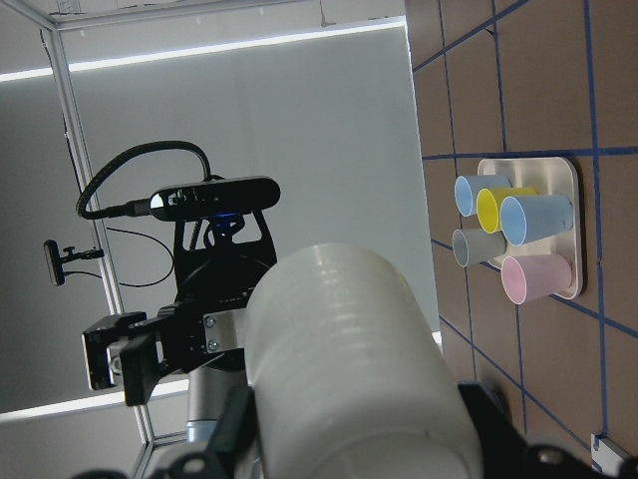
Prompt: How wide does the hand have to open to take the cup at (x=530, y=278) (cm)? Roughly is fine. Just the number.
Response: 7

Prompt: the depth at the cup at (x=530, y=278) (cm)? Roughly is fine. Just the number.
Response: 69

